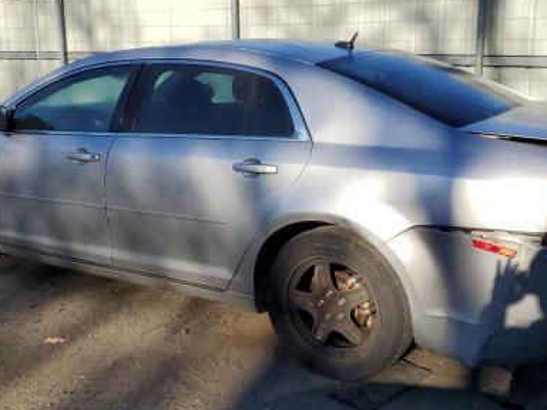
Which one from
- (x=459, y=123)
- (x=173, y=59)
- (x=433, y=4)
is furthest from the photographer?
(x=433, y=4)

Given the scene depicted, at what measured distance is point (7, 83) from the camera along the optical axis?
1243 cm

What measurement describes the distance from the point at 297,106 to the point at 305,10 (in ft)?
19.7

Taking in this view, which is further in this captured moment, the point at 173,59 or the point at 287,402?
the point at 173,59

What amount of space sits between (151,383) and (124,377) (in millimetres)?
156

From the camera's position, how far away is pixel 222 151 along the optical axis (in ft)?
11.8

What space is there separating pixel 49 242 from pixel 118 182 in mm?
777

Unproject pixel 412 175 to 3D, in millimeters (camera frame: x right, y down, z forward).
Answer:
(590, -124, 3073)

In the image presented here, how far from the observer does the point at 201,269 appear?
377cm

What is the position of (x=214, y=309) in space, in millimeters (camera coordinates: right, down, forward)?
(-358, 632, 4366)

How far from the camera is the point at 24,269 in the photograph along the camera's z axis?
5132 millimetres

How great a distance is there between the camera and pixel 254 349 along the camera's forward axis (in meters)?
3.83

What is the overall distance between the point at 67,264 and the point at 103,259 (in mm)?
371

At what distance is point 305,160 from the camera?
3.34m

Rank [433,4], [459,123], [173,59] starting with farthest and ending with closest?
[433,4]
[173,59]
[459,123]

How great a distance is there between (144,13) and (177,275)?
751 centimetres

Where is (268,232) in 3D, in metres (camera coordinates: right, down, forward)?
(-0.02, 0.13, 3.44)

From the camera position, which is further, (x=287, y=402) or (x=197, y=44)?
(x=197, y=44)

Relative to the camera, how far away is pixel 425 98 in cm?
343

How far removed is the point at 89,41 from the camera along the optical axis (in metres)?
11.3

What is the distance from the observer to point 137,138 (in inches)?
155

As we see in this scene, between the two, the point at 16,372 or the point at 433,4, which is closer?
the point at 16,372

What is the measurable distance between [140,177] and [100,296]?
44.2 inches
